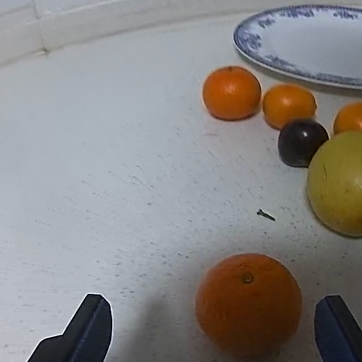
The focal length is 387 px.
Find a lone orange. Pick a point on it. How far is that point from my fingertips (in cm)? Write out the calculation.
Where the fingertips would meet: at (210, 302), depth ~ 13.1 cm
Lone orange: at (249, 302), depth ~ 12.7 cm
Ahead = object depth - fingertip depth = 12.7 - 13.1 = -0.4 cm
Right of the fingertips ~ 1.3 cm
Down from the fingertips ~ -0.1 cm
Total distance = sqrt(ahead**2 + right**2 + down**2) = sqrt((-0.4)**2 + 1.3**2 + (-0.1)**2) = 1.4 cm
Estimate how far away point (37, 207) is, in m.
0.22
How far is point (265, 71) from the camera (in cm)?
31.5
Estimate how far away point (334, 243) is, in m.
0.18
